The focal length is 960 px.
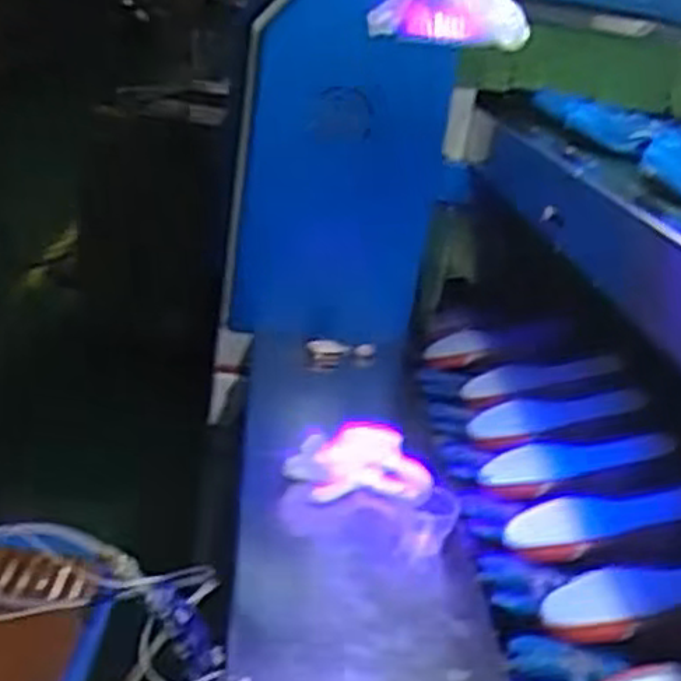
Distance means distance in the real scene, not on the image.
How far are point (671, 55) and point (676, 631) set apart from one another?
93.2 cm

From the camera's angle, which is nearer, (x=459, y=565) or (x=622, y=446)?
(x=459, y=565)

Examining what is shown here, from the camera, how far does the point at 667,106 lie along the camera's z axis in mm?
1550

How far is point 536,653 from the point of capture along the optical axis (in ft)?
2.931

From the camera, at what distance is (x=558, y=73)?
149.2 cm

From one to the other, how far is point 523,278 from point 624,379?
8.88 inches

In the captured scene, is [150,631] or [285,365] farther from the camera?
[285,365]

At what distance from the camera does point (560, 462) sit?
1208 mm

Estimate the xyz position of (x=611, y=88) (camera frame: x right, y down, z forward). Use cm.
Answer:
(42.6, -39.4, 151.4)

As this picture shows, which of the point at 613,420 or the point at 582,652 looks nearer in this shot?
the point at 582,652

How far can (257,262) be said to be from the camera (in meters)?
1.804

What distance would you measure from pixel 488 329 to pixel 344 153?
0.390 meters

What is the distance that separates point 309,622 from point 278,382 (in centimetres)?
64.6

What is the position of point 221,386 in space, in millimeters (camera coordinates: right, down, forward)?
(-185, 73, 1516)

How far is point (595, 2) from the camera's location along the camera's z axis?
53.46 inches

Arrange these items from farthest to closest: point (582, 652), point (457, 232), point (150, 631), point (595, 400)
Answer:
point (457, 232)
point (595, 400)
point (582, 652)
point (150, 631)

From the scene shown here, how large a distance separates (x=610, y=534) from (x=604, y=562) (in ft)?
0.215

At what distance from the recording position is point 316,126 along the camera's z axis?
1.498 m

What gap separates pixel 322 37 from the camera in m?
1.386

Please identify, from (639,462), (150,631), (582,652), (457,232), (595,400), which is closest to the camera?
(150,631)

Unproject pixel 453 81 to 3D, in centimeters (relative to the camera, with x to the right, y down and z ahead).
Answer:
(16.7, -37.7, 142.2)

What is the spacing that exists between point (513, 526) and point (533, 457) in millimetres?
155

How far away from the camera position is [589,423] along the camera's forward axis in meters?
1.290
